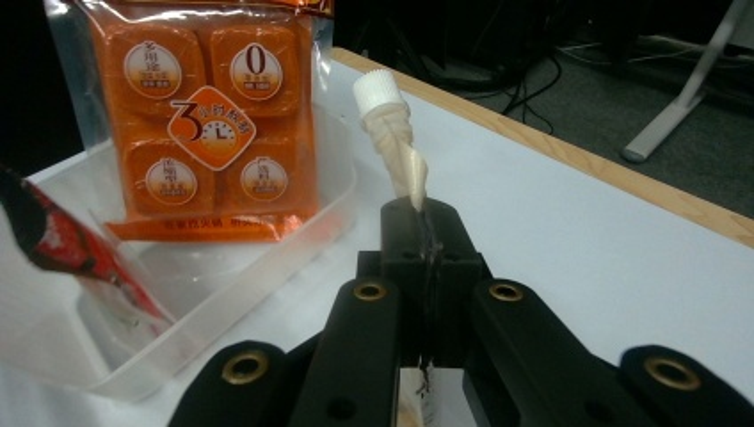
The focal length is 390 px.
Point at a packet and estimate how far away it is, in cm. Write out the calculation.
Pixel: (194, 73)
Edges: (79, 120), (313, 120)
Apparent span = 313 - 79 = 234 px
Actual span ~ 16.5 cm
Distance from the camera = focal length * actual span / apparent span = 390 * 16.5 / 234 = 27.5 cm
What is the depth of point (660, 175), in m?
1.187
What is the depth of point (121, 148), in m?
0.282
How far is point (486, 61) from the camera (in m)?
1.495
